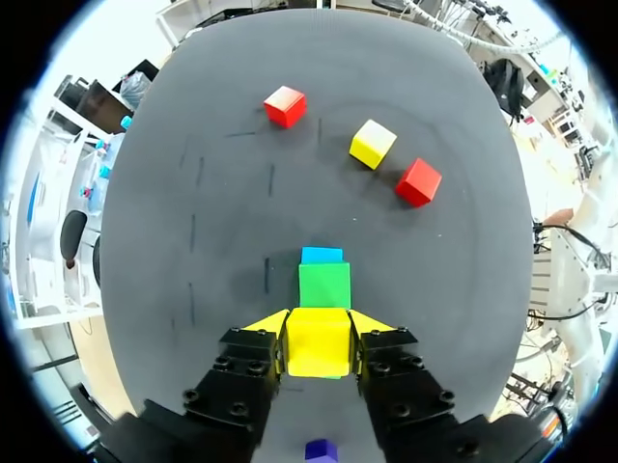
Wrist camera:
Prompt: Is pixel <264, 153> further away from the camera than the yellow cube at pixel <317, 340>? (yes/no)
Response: Yes.

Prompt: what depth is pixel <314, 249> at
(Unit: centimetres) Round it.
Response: Roughly 15 centimetres.

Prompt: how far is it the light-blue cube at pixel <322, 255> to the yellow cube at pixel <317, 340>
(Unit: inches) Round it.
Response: Roughly 3 inches.

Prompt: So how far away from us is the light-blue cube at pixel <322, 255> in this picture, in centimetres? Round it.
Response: Roughly 15 centimetres.

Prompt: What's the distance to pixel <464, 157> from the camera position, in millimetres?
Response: Roughly 193 millimetres.

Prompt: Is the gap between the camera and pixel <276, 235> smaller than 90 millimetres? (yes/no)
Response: No.

